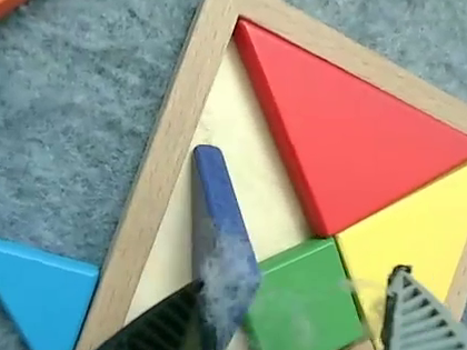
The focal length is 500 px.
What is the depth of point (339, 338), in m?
0.161
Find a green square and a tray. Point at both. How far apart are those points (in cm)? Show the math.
Green square: at (304, 305), depth ≈ 15.6 cm
Tray: at (166, 132), depth ≈ 14.0 cm
Difference across the image ≈ 6.5 cm
Depth difference = 15.6 - 14.0 = 1.6 cm
Total distance = √(difference across the image² + depth difference²) = √(6.5² + 1.6²) = 6.7 cm
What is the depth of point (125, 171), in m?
0.145
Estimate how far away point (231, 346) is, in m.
0.152
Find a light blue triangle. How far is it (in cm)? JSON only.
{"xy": [37, 288], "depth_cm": 13.0}
